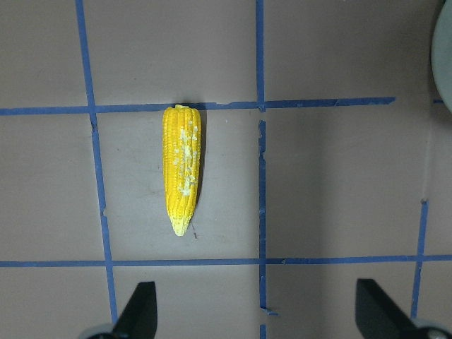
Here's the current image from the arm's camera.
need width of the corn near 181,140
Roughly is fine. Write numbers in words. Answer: Five centimetres
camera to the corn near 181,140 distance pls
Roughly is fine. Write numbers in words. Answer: Forty-three centimetres
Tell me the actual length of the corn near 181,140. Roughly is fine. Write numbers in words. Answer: Eighteen centimetres
